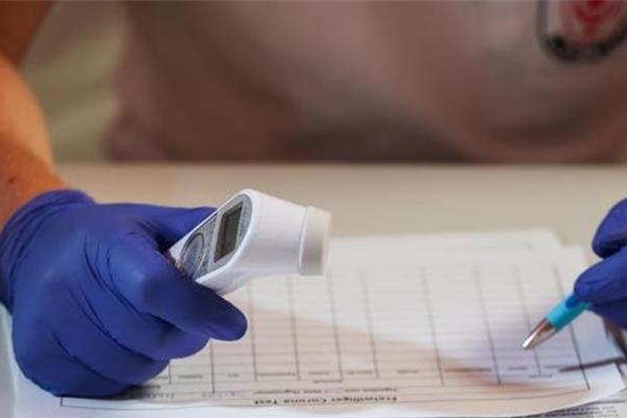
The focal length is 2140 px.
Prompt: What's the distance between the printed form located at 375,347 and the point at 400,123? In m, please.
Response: My estimate is 0.316 m.

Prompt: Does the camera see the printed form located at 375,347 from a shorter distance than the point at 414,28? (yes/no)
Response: yes

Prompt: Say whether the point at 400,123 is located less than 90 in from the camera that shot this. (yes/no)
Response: yes

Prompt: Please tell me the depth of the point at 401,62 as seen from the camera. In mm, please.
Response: 1310 mm or so.

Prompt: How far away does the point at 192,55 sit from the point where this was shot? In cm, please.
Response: It's roughly 136.3 cm from the lens.

